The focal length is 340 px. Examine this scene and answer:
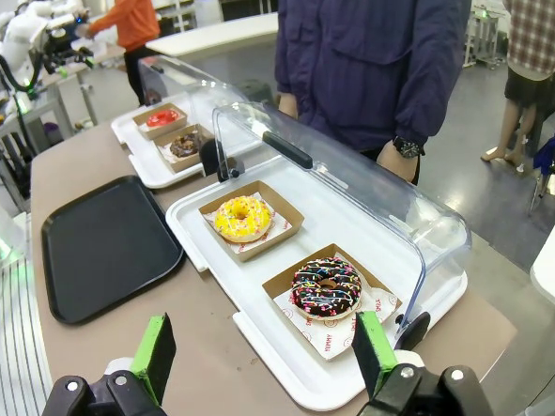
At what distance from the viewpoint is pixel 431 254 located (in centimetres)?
30.1

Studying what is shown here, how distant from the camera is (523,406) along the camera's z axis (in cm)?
85.8

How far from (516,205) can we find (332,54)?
67.66 inches

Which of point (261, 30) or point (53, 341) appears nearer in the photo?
point (53, 341)

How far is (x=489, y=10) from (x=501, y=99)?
1.459 meters

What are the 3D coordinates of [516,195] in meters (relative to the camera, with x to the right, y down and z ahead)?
(1.507, -0.083, 1.767)

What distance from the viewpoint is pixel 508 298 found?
4.101 feet

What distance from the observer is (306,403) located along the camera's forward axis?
32.7 centimetres

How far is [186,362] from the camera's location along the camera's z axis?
0.402 meters

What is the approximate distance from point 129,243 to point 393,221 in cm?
46.8

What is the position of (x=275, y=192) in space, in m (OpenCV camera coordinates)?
(-0.003, -0.028, 0.596)

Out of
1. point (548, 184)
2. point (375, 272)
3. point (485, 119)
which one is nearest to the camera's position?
point (375, 272)

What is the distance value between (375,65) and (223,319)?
1.837 ft

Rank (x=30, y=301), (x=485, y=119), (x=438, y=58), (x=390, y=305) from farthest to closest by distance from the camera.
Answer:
(x=485, y=119) → (x=30, y=301) → (x=438, y=58) → (x=390, y=305)

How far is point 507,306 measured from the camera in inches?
47.89

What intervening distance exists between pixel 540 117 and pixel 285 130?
84.64 inches

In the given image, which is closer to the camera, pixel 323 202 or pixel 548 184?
pixel 323 202

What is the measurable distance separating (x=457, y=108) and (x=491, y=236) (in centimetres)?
163.3

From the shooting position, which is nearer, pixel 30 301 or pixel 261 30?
pixel 30 301

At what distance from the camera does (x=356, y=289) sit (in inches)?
16.56

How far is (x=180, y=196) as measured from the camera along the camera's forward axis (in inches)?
26.50

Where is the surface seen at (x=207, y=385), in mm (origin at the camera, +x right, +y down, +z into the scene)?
(-89, 220, 377)

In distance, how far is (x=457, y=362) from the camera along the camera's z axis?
36.1cm
